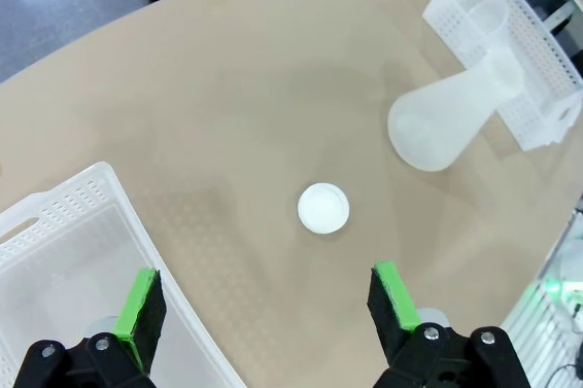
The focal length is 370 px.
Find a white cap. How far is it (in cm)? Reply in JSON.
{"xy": [322, 202], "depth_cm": 38.4}
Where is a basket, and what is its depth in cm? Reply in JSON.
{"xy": [18, 288], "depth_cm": 29.8}
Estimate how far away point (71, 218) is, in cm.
32.0
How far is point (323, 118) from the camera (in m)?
0.419
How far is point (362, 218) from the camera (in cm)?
39.4
